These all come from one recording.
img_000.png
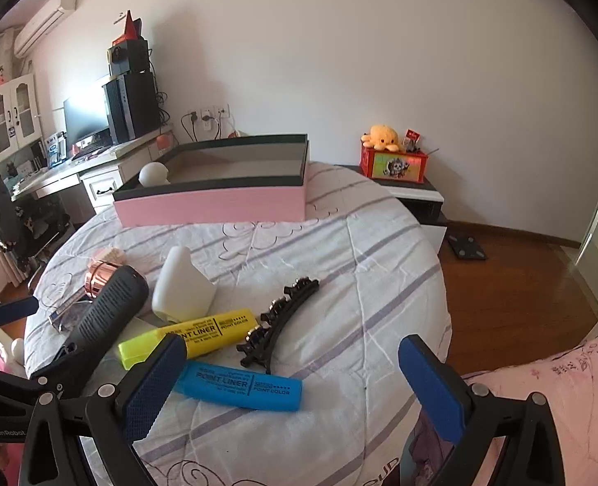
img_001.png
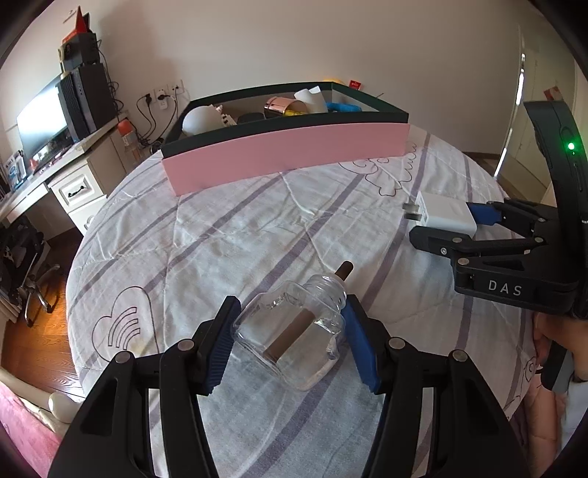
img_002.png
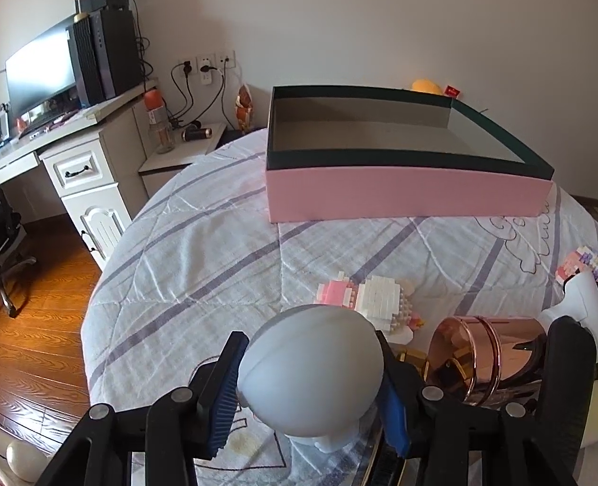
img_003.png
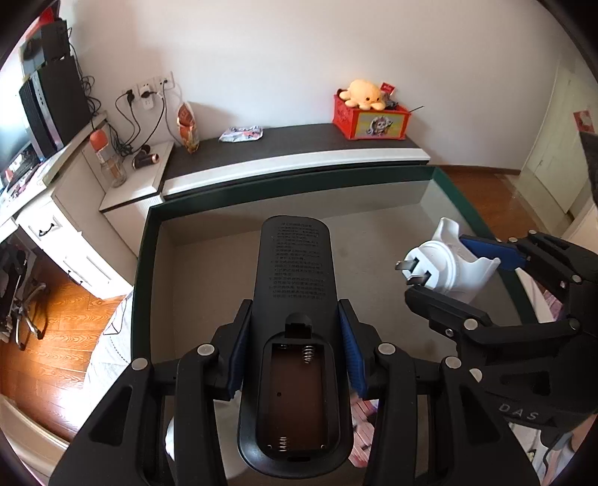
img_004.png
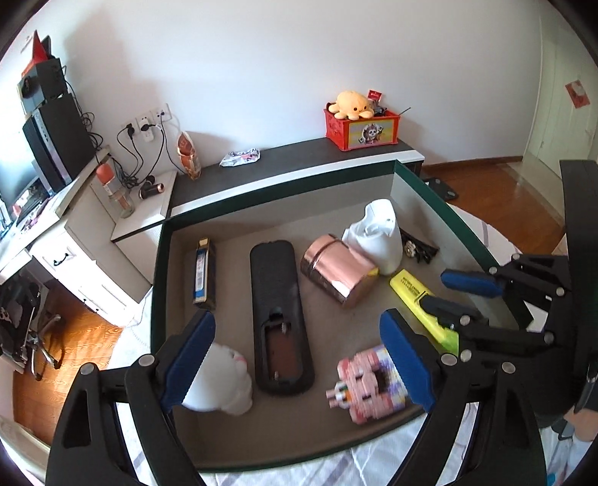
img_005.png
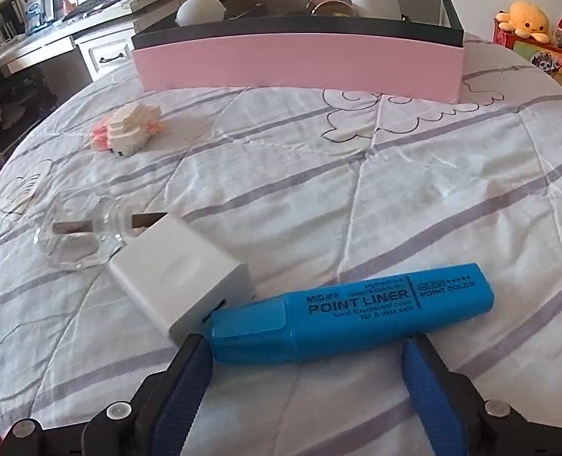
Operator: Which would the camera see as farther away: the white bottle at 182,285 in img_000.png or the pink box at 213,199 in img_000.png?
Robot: pink box
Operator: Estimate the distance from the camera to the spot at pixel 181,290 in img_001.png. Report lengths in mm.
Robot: 136
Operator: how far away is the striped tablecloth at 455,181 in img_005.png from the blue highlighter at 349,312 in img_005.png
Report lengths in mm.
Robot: 103
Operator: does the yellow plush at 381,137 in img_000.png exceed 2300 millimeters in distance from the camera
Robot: nope
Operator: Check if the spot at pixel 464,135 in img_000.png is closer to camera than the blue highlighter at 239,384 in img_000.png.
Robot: nope
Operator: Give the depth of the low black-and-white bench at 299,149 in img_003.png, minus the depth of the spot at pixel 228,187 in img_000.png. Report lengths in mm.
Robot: 591
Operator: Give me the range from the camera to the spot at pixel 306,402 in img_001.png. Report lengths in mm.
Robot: 88
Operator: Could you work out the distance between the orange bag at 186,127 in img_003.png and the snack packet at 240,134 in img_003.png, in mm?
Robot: 252
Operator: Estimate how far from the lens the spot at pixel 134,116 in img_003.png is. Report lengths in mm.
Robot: 740
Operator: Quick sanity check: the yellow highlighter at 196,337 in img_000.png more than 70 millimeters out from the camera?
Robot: yep
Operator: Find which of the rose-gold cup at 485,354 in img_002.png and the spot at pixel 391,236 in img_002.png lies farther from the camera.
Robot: spot at pixel 391,236 in img_002.png
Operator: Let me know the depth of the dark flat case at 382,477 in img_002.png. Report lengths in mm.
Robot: 80
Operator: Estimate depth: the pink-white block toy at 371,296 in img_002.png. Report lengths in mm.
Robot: 142
